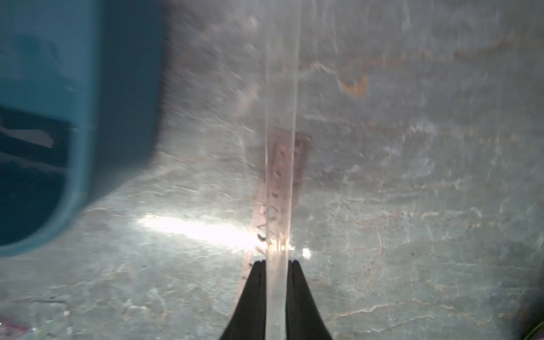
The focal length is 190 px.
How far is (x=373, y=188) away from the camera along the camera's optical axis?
0.502 ft

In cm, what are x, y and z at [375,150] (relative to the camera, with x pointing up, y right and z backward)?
(1.1, 7.9, -14.8)

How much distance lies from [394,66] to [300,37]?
2.77 inches

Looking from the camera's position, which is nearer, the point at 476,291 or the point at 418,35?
the point at 418,35

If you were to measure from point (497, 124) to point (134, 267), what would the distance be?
1.023ft

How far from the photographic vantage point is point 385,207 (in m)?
0.16

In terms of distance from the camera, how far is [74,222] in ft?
0.51

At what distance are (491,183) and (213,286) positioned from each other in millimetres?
245

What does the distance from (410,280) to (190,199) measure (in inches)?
7.92

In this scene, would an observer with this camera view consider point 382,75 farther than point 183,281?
No

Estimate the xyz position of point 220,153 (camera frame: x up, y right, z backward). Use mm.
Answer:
(8, -41, -147)

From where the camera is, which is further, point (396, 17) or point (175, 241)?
point (175, 241)

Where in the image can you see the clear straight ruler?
[279,147]

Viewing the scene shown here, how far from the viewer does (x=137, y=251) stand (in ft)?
0.53

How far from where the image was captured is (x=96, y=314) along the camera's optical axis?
0.564ft

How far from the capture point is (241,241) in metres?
0.16

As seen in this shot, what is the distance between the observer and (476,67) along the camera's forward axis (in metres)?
0.14

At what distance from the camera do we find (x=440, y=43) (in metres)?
0.14
